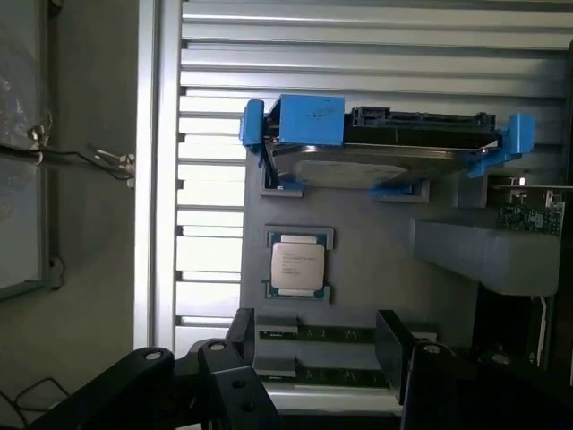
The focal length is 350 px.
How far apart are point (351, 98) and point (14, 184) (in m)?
1.062

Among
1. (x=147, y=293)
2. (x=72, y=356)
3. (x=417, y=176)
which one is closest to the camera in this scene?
(x=417, y=176)

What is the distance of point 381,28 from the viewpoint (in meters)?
0.296

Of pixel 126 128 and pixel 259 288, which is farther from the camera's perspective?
pixel 126 128

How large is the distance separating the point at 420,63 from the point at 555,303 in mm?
231

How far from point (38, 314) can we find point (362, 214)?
1264mm

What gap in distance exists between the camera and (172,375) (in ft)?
0.303

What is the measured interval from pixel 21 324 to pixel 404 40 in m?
1.386

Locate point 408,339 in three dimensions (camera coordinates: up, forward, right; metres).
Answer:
(-0.039, 0.113, 0.039)

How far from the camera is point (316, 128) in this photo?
0.464ft

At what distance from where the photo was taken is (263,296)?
0.296 meters

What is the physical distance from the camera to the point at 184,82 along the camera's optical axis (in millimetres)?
301

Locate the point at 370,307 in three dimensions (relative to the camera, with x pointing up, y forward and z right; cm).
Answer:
(-7.5, 29.7, 7.1)

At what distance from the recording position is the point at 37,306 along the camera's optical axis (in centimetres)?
114.5

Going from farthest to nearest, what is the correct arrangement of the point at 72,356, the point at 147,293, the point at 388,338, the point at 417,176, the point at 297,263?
the point at 72,356 > the point at 147,293 > the point at 297,263 > the point at 417,176 > the point at 388,338

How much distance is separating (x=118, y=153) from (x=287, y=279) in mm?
991

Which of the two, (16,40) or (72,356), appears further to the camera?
(72,356)

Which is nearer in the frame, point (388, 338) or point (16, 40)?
point (388, 338)

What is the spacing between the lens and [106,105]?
108.6cm

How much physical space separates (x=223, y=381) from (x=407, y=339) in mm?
63

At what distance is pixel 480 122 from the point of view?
0.480 feet

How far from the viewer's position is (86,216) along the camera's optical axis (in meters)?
1.125

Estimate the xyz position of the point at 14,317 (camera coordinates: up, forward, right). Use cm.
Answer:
(-32.5, 115.0, -89.4)
